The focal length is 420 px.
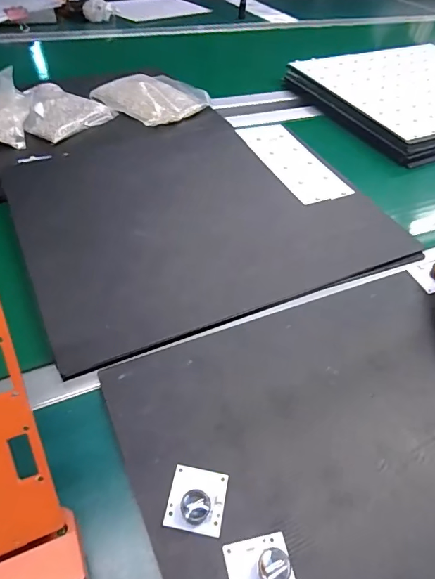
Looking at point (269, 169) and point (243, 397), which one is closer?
point (243, 397)

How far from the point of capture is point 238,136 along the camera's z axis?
71.8cm

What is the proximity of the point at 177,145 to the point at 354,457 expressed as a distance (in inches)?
20.94

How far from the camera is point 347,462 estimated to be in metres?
0.369

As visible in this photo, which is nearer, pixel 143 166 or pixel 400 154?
pixel 143 166

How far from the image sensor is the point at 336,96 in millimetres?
830

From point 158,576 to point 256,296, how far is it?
0.285 meters

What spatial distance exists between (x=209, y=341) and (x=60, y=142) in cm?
44.8

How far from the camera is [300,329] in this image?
462 millimetres

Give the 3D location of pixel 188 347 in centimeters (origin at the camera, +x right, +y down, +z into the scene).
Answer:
(-3.1, 6.1, 43.8)

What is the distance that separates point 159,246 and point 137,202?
92mm

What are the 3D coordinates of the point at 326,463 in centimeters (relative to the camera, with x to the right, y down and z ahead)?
(9.6, 15.3, 36.8)

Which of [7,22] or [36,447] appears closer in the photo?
[36,447]

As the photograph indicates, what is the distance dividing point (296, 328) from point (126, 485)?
9.22 inches

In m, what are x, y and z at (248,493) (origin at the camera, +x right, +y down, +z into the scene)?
(0.026, 0.169, 0.346)

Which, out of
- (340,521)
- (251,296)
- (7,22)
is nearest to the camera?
(340,521)

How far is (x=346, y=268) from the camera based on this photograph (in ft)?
1.689

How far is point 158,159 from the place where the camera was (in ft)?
2.148

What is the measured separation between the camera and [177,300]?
471 mm

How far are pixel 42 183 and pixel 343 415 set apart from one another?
0.481 m

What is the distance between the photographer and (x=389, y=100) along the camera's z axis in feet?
2.697

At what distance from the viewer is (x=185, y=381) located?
1.351 ft

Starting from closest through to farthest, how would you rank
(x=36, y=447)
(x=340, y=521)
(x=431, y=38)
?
(x=36, y=447) < (x=340, y=521) < (x=431, y=38)
